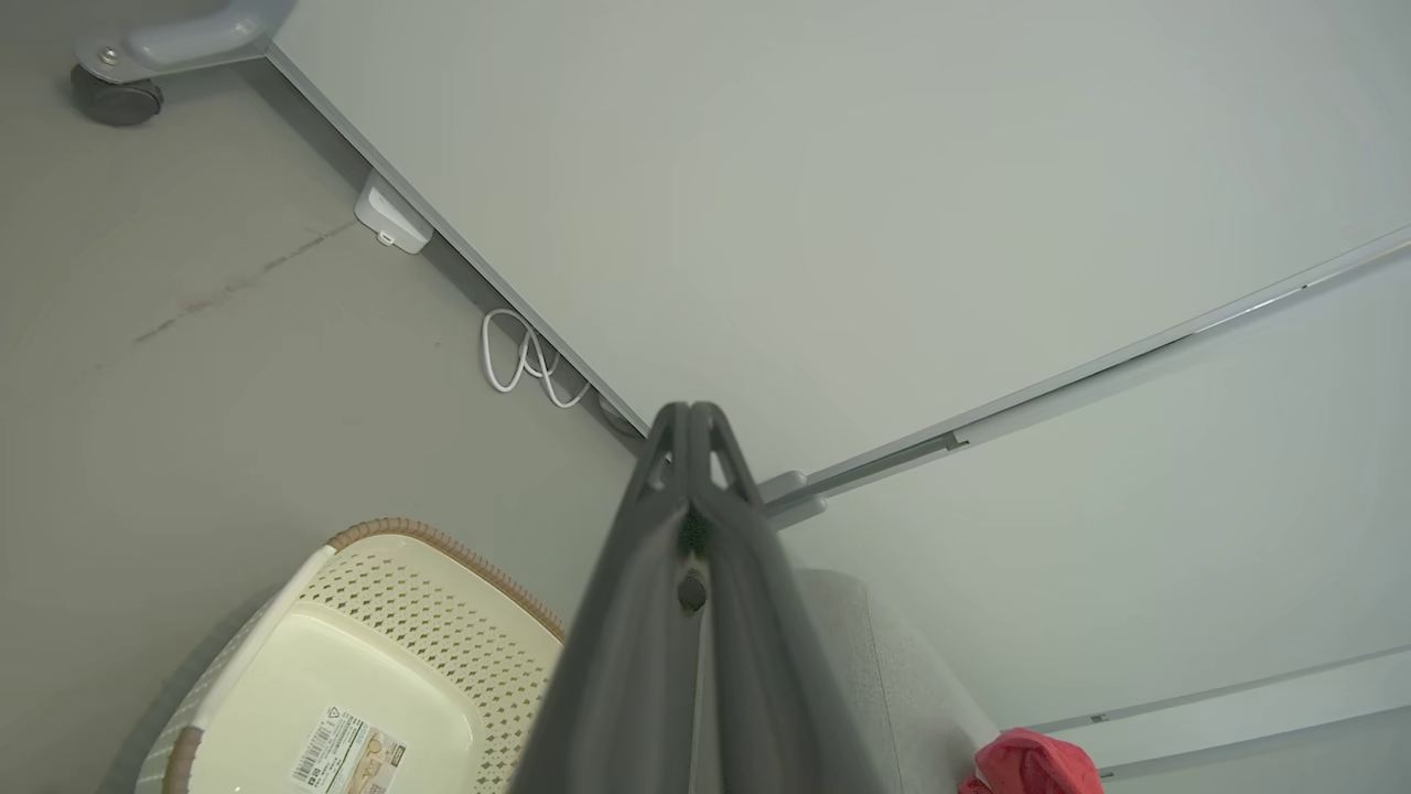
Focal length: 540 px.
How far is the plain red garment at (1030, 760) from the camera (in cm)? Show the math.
Actual span ≈ 11.0 cm
Endpoints: (976, 760), (1091, 760)
Span in the image = 1091 − 976 = 115 px
Distance = focal length × actual span ÷ span in the image = 540 × 11.0 ÷ 115 = 51.7 cm
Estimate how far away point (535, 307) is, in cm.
77.2
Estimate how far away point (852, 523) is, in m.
1.011
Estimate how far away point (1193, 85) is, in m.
0.548
